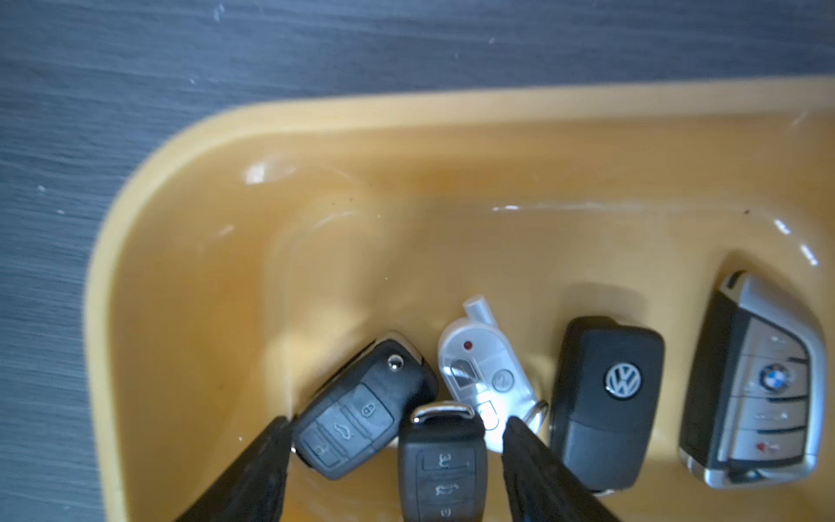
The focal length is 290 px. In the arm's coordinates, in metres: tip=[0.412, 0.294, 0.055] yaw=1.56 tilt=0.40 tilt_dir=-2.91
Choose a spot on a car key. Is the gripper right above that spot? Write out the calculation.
Car key: pixel (442, 465)
Where the gripper would land: (409, 411)
Offset right in the image ≈ 0.012 m
Offset up in the image ≈ -0.015 m
Image right, in the arm's axes = (cos(yaw), sin(yaw)) = (cos(1.56), sin(1.56)) = (0.011, 1.000)
Image up, in the arm's axes = (-sin(yaw), cos(yaw)) = (-1.000, 0.011)
Move = offset right * image right + offset up * image up = 0.012 * (0.011, 1.000) + (-0.015) * (-1.000, 0.011) = (0.015, 0.012) m
Target = tip + move = (0.412, 0.294) + (0.015, 0.012) = (0.427, 0.306) m
Length of the move = sqrt(0.015^2 + 0.012^2) = 0.019 m
Lined up (within 0.02 m)? 0.019 < 0.02, so yes
